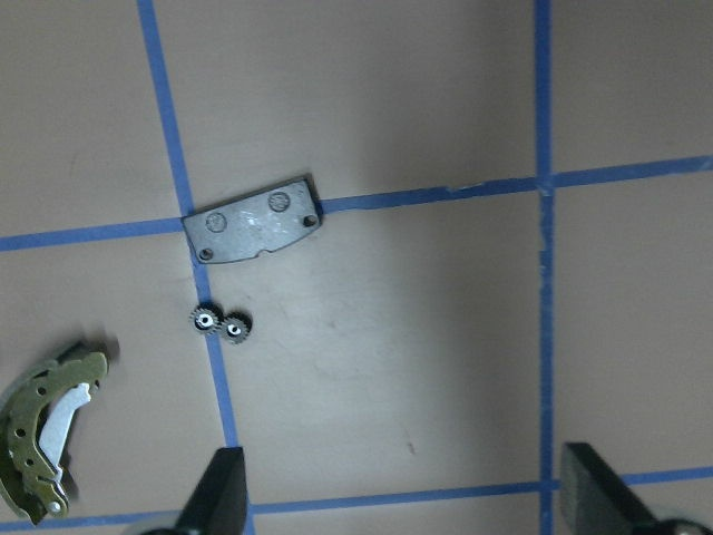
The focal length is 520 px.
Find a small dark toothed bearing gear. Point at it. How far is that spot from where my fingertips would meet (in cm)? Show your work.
Where the fingertips would meet: pixel (399, 454), depth ≈ 16.0 cm
Small dark toothed bearing gear: pixel (236, 323), depth ≈ 36.6 cm
Ahead = object depth − fingertip depth = 36.6 − 16.0 = 20.6 cm
Right of the fingertips ≈ -9.9 cm
Down from the fingertips ≈ -1.9 cm
Straight-line distance = √(ahead² + right² + down²) = √(20.6² + (-9.9)² + (-1.9)²) = 22.9 cm
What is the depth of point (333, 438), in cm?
40.1
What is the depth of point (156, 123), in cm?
33.9
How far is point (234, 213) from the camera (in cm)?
34.5
